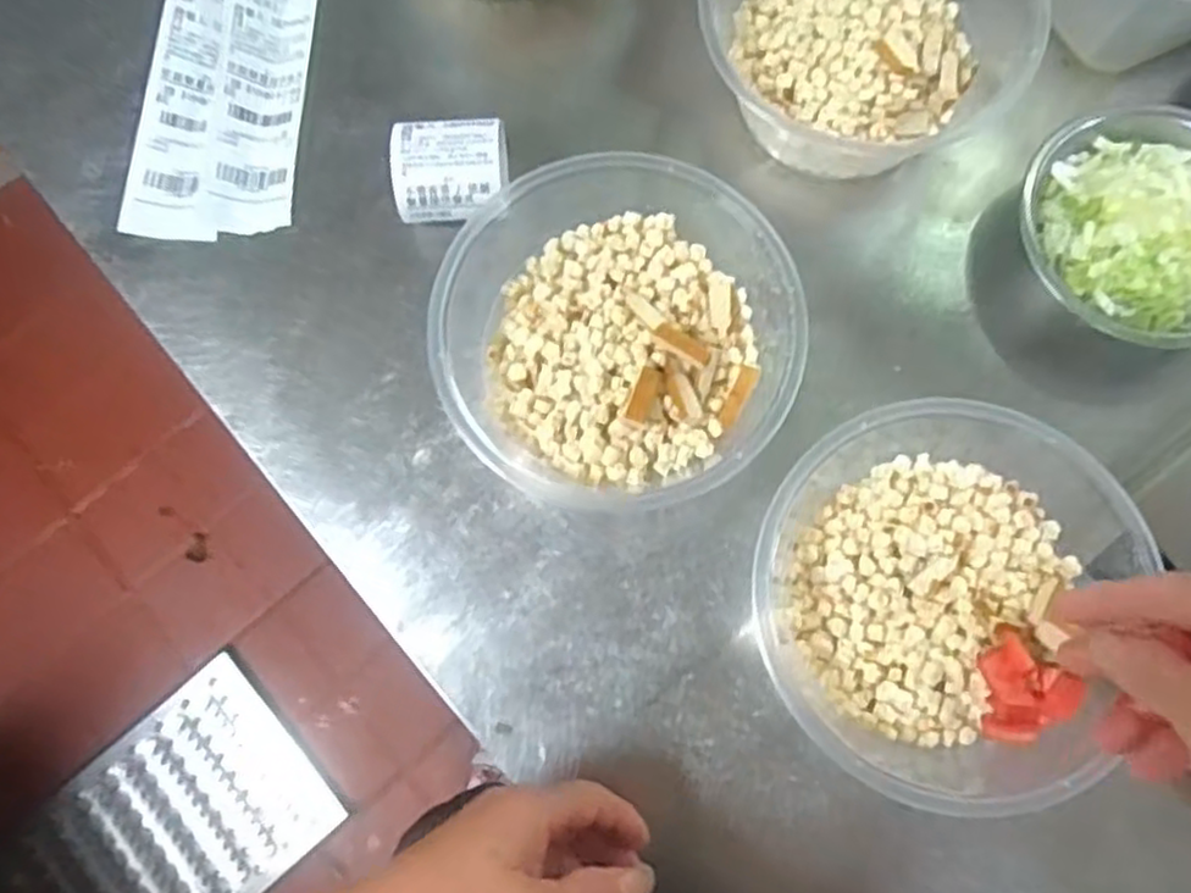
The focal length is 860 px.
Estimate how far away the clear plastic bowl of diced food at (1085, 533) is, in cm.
39.7
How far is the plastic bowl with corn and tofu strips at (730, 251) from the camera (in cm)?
43.0
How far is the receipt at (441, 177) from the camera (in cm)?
46.6
